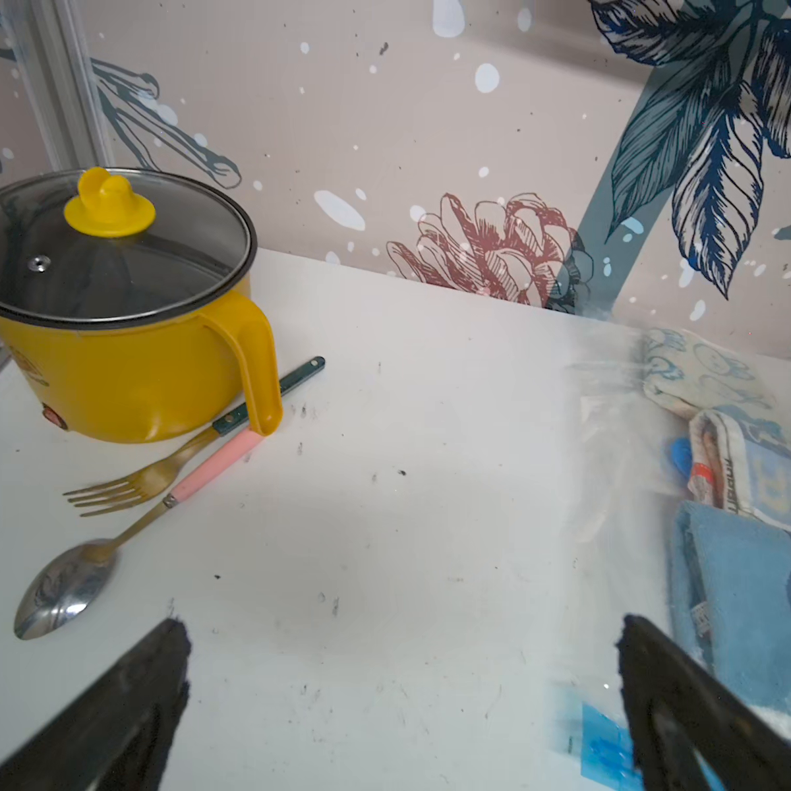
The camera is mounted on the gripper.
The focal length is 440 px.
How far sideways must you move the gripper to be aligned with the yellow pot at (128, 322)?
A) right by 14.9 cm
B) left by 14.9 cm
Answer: B
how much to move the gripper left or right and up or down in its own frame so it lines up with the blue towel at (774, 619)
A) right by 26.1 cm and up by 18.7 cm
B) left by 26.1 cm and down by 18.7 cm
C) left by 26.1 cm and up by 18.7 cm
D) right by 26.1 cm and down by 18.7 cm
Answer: D
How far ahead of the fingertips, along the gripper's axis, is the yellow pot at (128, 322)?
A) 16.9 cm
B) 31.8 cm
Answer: A
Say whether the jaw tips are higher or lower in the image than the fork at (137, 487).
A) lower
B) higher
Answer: A
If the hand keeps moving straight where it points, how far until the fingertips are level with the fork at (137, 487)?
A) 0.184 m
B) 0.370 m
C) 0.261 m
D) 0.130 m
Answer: A
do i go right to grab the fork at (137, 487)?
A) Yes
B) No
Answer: B
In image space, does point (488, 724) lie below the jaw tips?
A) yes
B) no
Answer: A
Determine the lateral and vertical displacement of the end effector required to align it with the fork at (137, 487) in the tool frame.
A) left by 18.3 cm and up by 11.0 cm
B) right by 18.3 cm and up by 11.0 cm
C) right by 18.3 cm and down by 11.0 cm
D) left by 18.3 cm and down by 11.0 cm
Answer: D
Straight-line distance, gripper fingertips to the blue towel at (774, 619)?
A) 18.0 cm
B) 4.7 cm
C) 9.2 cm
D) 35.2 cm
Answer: D
